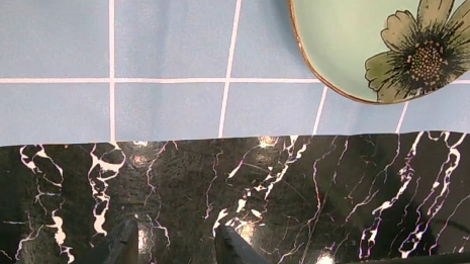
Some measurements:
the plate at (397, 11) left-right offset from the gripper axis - Right: 15.4 centimeters.
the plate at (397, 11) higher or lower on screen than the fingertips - Higher.
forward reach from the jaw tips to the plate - 19.1 centimeters.
